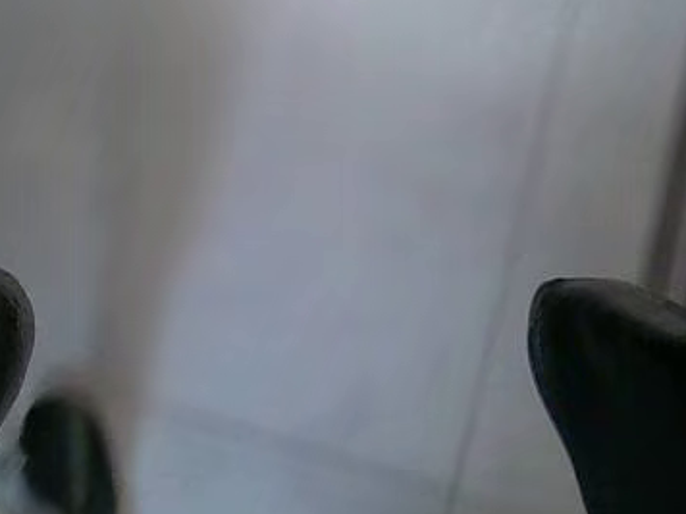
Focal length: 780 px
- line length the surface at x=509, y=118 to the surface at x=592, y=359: 0.620 metres
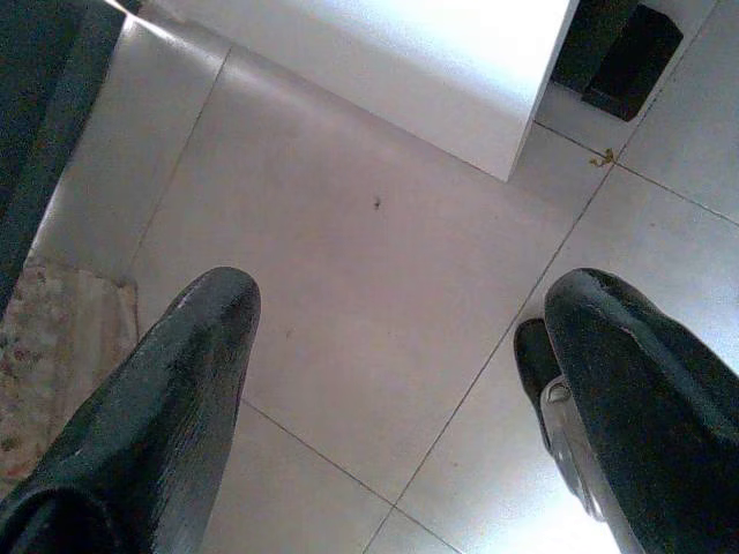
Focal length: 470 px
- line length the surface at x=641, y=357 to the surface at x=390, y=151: 0.614 metres
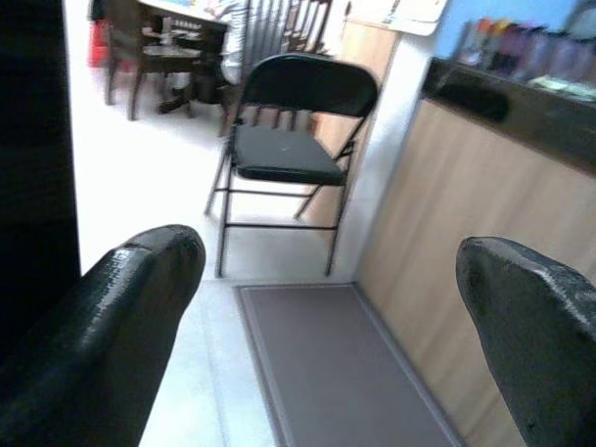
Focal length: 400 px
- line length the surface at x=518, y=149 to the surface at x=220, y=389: 0.923 metres
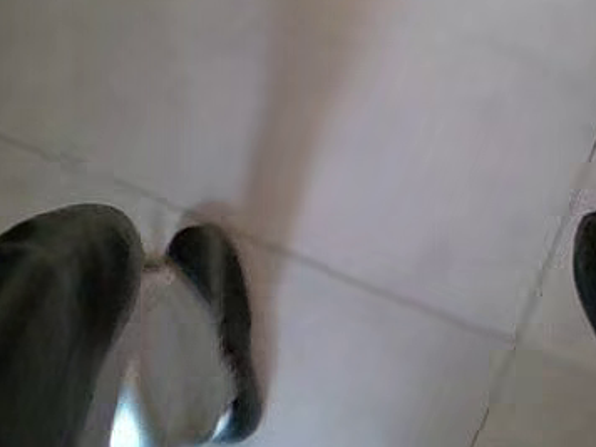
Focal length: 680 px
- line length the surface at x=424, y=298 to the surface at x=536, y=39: 0.257 metres
